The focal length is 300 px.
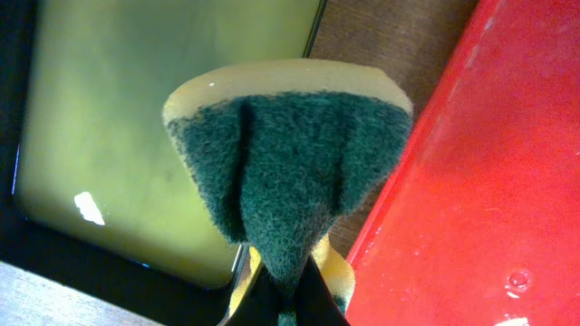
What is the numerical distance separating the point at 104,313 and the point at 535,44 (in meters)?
0.346

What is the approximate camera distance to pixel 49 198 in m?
0.214

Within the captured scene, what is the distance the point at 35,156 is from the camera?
8.23 inches

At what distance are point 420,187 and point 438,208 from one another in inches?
0.68

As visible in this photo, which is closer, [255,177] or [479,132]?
[255,177]

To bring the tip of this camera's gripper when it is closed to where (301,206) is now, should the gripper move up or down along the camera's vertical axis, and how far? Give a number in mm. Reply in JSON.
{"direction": "up", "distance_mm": 24}

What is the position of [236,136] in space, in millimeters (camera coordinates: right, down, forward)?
(-12, -6, 63)

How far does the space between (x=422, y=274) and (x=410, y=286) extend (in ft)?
0.038

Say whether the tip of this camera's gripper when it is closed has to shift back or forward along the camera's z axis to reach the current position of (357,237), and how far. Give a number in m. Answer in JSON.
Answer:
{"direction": "forward", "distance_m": 0.093}

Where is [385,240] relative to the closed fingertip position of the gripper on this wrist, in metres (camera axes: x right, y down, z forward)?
(0.063, 0.016, 0.096)

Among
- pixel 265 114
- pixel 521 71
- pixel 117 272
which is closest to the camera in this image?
pixel 265 114

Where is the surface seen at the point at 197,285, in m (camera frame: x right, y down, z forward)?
(-0.067, 0.087, 0.208)

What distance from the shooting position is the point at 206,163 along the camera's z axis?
6.4cm

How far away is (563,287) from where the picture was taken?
18.1 cm

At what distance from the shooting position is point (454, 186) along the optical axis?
0.180 m

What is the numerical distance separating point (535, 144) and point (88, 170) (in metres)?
0.288

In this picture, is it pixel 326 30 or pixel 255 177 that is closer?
pixel 255 177

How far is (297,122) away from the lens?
6.2cm

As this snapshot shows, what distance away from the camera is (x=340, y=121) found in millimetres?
63

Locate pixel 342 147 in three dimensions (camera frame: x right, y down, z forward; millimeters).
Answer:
(11, -4, 66)

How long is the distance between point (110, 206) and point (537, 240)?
28.3cm

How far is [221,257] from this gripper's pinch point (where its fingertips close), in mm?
123

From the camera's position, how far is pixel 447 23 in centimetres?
16.7

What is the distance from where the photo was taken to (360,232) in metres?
0.189

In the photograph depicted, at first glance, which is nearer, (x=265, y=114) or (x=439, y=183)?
(x=265, y=114)

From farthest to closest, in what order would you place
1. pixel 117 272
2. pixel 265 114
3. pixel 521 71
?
pixel 117 272 > pixel 521 71 > pixel 265 114
